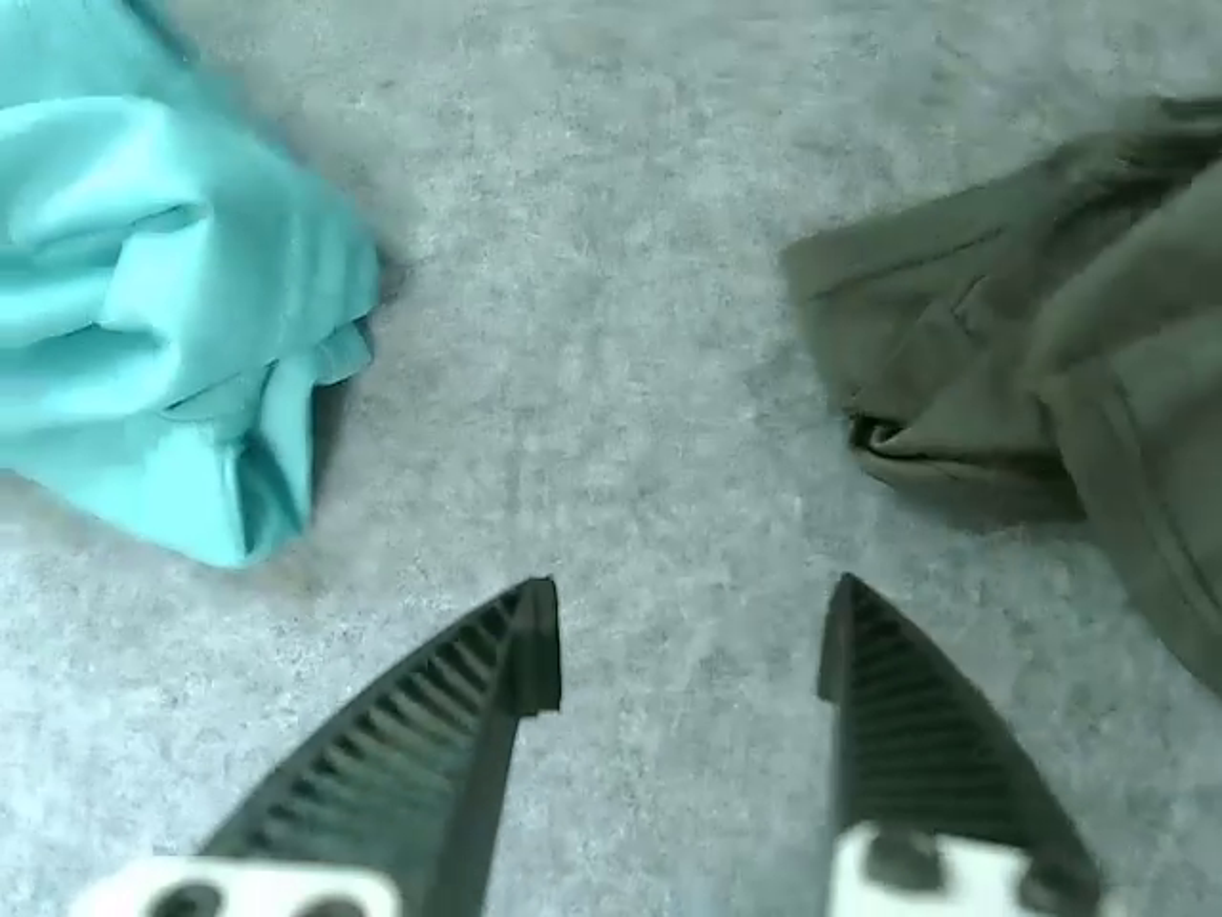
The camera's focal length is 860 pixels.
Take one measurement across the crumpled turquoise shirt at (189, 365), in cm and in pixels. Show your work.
Actual span ≈ 14.8 cm
Edges: (189, 58), (189, 554)
Span in pixels = 554 - 58 = 496 px
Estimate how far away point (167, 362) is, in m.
0.233
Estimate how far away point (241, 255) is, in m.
0.225
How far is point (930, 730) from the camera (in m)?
0.097
